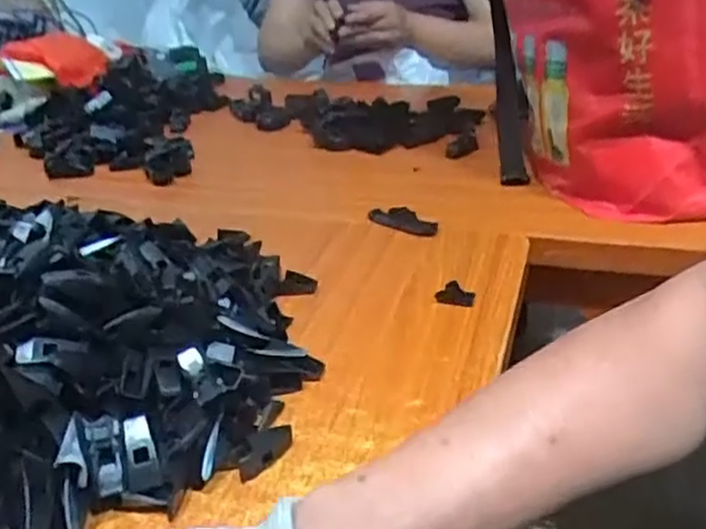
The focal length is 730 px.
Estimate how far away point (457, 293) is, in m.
0.583
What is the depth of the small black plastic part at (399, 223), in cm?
70.9
